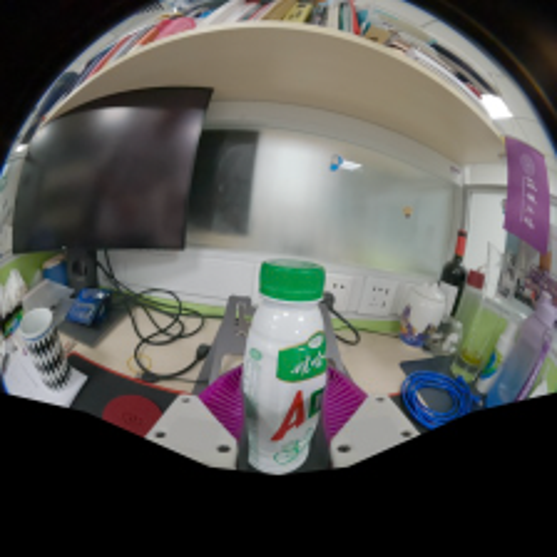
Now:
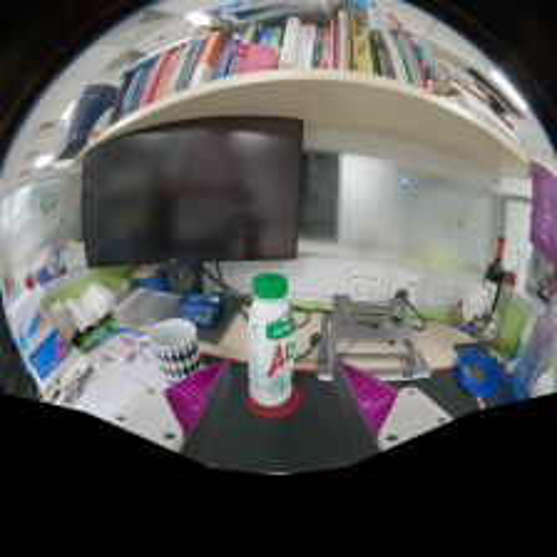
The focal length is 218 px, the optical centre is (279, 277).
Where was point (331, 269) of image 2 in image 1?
[233, 265]
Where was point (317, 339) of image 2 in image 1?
[204, 352]
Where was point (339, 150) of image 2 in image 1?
[255, 123]
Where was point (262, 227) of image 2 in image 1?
[148, 208]
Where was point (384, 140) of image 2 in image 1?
[313, 114]
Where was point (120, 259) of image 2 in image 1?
[30, 245]
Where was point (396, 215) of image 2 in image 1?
[320, 200]
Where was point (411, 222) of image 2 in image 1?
[340, 210]
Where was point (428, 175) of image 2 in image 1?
[367, 155]
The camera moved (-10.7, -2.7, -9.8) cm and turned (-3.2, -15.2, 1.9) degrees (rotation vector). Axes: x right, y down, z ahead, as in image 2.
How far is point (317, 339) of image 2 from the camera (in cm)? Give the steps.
In image 1: (204, 352)
Lens distortion: too large to triangulate
Depth by eye ≈ 45.5 cm
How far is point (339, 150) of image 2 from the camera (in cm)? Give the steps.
In image 1: (255, 123)
Lens distortion: too large to triangulate
Depth by eye ≈ 43.4 cm
